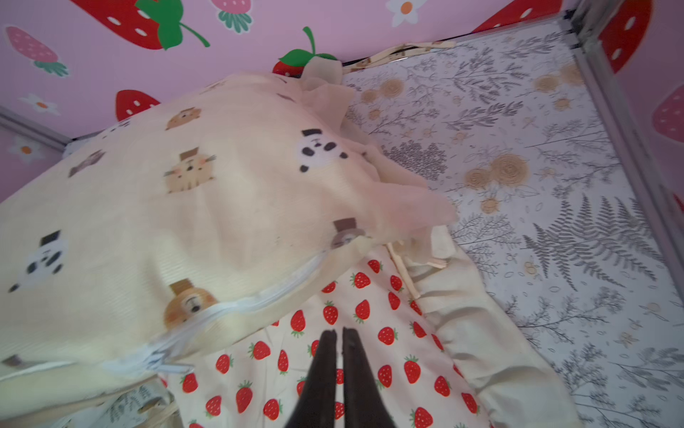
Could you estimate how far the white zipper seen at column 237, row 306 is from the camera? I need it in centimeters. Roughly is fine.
13
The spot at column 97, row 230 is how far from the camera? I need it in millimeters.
150
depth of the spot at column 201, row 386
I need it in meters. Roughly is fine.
0.24
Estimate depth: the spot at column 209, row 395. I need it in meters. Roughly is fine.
0.24
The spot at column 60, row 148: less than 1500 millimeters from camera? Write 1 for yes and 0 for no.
1
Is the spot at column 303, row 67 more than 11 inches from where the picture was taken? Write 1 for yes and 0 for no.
1
